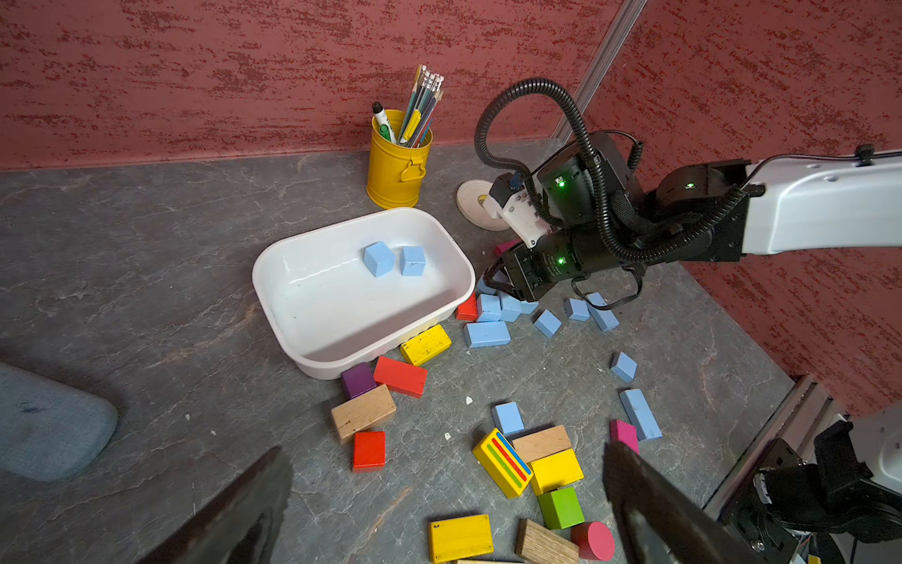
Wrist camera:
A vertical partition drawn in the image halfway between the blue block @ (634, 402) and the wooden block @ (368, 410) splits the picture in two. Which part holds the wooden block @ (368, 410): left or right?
Left.

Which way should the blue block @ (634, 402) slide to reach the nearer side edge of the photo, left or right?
Right.

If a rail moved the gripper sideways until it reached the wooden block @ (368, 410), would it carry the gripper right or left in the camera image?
Left.

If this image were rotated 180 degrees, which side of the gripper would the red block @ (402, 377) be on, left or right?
Right.

